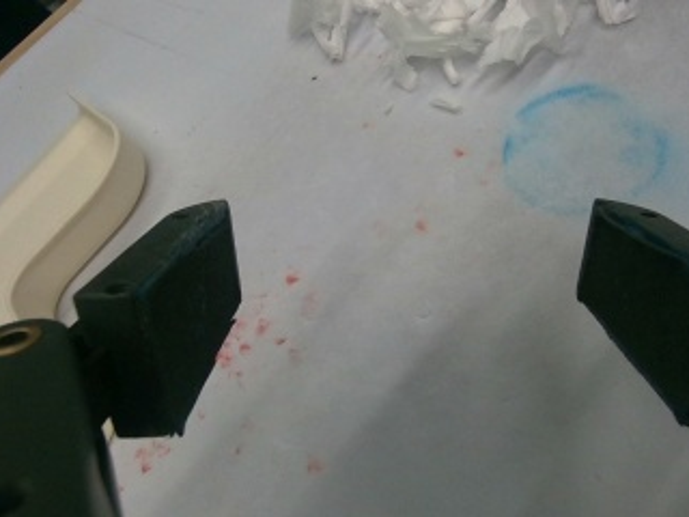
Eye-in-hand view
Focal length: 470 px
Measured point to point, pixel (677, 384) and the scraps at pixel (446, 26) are 5.9 inches apart.
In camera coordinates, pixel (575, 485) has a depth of 3.8 inches.
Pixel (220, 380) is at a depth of 5.9 inches.
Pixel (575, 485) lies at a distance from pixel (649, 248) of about 2.1 inches.
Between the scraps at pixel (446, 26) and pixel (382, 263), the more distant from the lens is the scraps at pixel (446, 26).
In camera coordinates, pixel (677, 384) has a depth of 2.8 inches.
